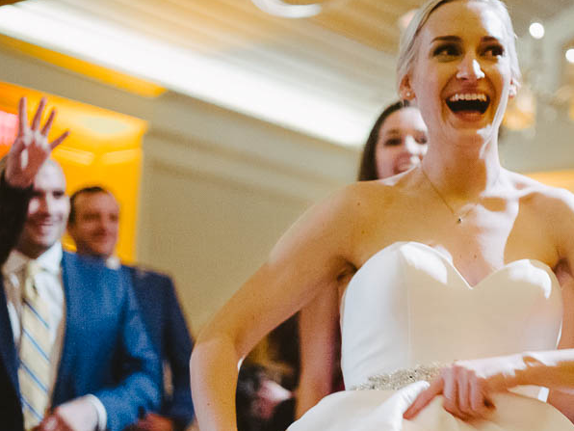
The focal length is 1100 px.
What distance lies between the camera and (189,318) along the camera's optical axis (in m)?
4.14

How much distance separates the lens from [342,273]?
2.12 meters

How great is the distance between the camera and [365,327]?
1989mm

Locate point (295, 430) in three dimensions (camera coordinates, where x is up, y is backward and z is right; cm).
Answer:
(-38, -193, 1)

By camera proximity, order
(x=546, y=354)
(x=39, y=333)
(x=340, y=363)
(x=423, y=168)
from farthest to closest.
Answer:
(x=39, y=333) > (x=340, y=363) > (x=423, y=168) > (x=546, y=354)

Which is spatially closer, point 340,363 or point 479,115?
point 479,115

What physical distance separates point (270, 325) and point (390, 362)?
24cm

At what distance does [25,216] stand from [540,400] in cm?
248

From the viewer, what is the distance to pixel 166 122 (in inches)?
163

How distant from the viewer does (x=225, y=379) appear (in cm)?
197

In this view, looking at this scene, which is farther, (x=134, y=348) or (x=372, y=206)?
(x=134, y=348)

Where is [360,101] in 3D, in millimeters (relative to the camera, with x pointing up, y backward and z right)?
(420, -4133, 277)

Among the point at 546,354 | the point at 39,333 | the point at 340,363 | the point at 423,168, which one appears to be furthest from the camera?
the point at 39,333

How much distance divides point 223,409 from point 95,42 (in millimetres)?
2441

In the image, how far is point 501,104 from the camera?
203 cm

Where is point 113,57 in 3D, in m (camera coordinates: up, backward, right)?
(0.57, -4.15, -0.62)

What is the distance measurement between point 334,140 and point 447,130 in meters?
2.09

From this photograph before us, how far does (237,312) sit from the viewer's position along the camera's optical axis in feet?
6.58

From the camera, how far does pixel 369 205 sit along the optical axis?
2081mm

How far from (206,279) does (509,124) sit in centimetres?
129

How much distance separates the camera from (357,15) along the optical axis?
409 centimetres

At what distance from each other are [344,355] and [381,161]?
1.07 m
